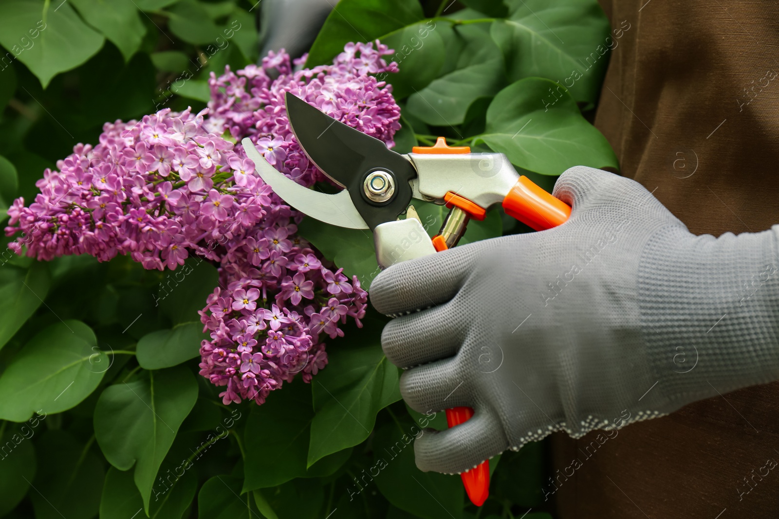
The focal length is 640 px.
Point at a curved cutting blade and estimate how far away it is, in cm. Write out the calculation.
Location: (351, 159)
Edge pixels: (286, 101), (406, 207)
Size in pixels = √((406 - 286)² + (207 - 101)²) = 160 px
True size ≈ 6.9 cm
Depth = focal length × true size / size in pixels = 640 × 6.9 / 160 = 27.6 cm
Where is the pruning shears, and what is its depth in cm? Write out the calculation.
Location: (394, 195)
Edge pixels: (288, 96), (488, 463)
Size in pixels = √((488 - 288)² + (463 - 96)²) = 418 px
True size ≈ 17.9 cm
Depth = focal length × true size / size in pixels = 640 × 17.9 / 418 = 27.4 cm
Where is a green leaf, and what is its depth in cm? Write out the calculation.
Location: (351, 393)
Edge pixels: (309, 466), (380, 324)
Size in pixels = √((380 - 309)² + (466 - 324)²) = 159 px
True size ≈ 7.7 cm
Depth = focal length × true size / size in pixels = 640 × 7.7 / 159 = 31.0 cm
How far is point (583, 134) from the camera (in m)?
0.35
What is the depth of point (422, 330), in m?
0.26
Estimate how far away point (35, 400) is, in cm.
32.9
